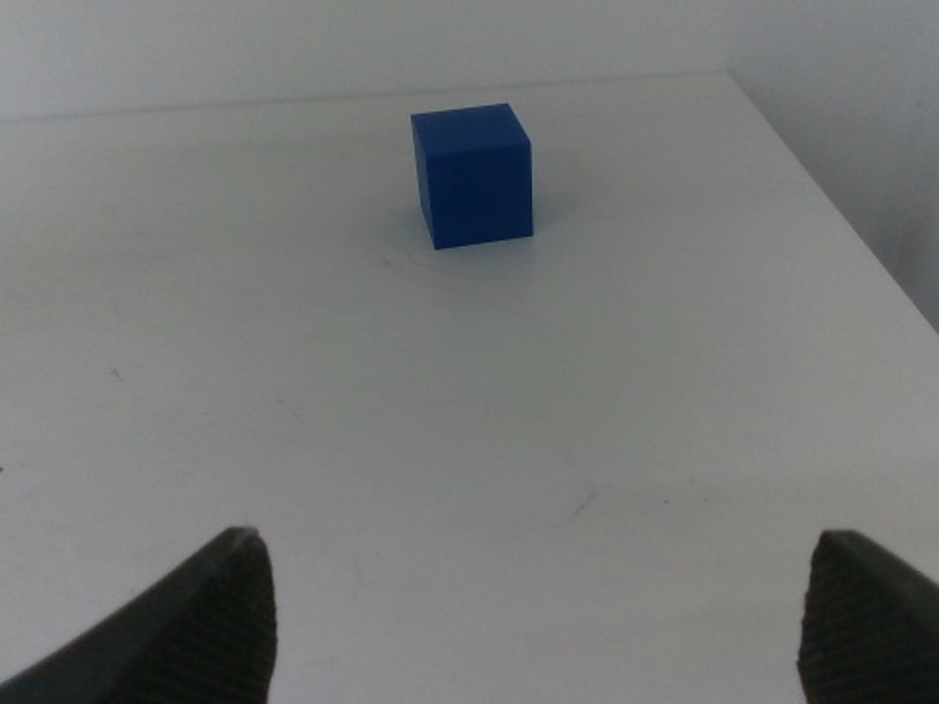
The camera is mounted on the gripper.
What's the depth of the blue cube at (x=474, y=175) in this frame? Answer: About 425 millimetres
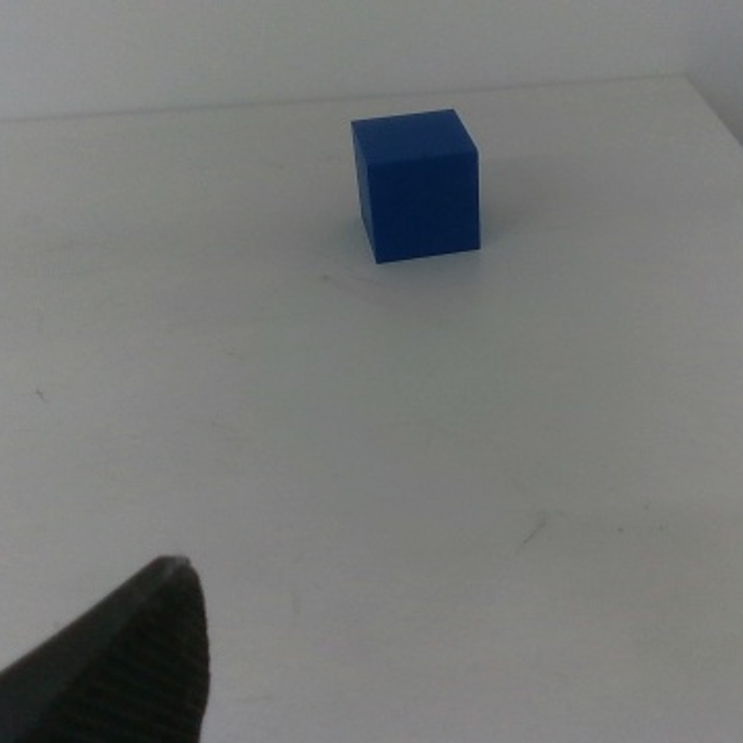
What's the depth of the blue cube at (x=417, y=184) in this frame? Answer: About 425 millimetres
